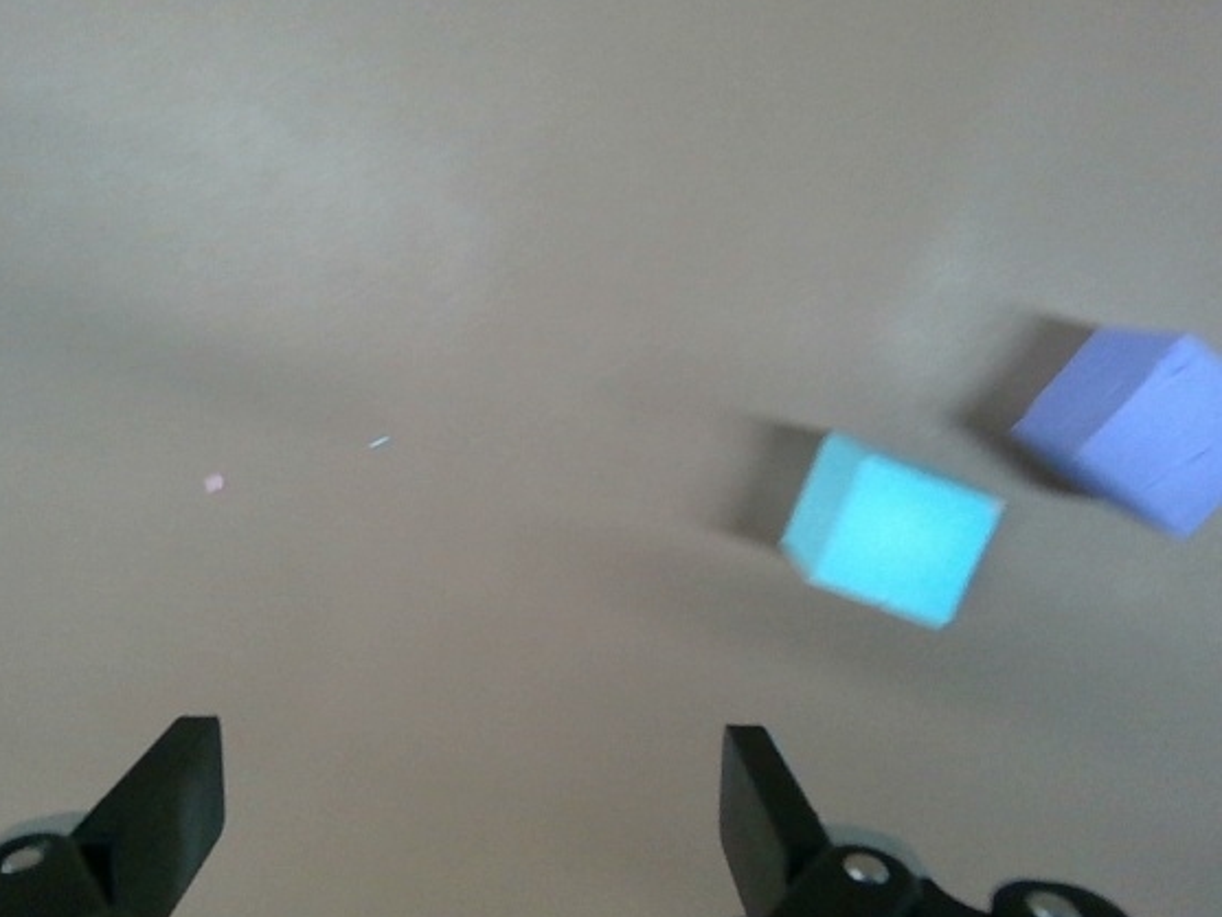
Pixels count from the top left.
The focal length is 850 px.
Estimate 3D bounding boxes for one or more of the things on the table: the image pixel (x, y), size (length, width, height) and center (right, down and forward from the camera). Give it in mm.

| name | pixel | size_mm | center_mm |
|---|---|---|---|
| light blue cube | [867, 525] | [68, 62, 59] | [121, 28, 401] |

